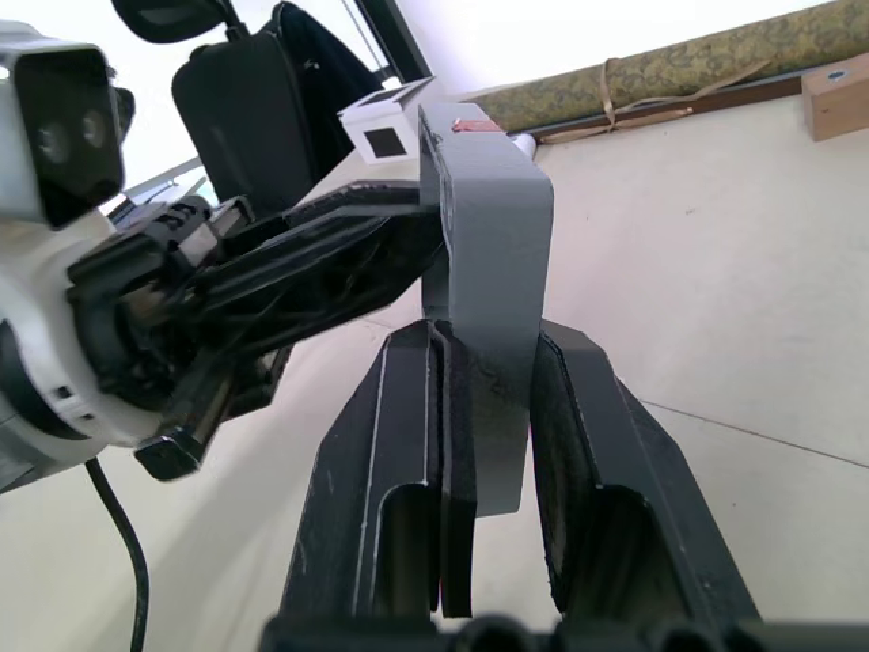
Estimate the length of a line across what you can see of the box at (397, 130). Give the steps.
Real size: about 9.0 cm
Edge pixels: (386, 90), (405, 160)
Size in the image = sqrt((405 - 386)^2 + (160 - 90)^2) = 73 px
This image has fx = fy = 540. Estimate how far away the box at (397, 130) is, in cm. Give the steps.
Distance from the camera = focal length * real size / size in the image = 540 * 9.0 / 73 = 66.6 cm
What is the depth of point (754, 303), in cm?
26.8
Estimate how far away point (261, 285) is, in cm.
13.2
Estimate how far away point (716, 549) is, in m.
0.06
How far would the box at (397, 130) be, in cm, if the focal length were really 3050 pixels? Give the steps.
Distance from the camera = focal length * real size / size in the image = 3050 * 9.0 / 73 = 376.0 cm
